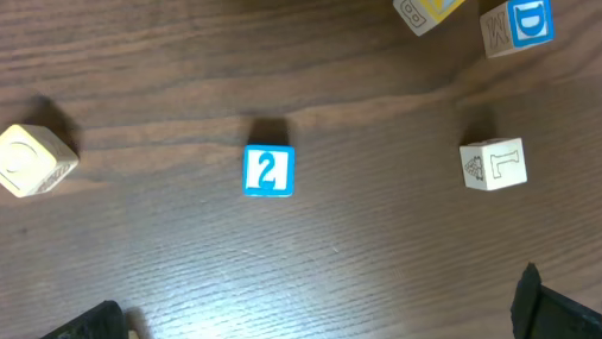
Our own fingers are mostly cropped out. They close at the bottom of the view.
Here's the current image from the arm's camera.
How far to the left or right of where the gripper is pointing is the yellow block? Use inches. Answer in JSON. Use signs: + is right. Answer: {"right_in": -6.1}
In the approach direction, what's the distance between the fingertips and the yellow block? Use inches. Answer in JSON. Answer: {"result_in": 4.8}
